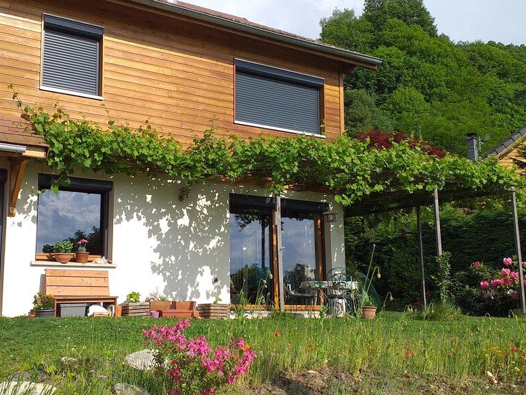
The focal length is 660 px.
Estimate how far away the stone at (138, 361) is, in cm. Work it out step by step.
Edges: (124, 360), (155, 360)
Real span ≈ 22.0 cm
Span in pixels = 155 − 124 = 31 px
Distance = focal length × real span ÷ span in pixels = 660 × 22.0 ÷ 31 = 468.4 cm
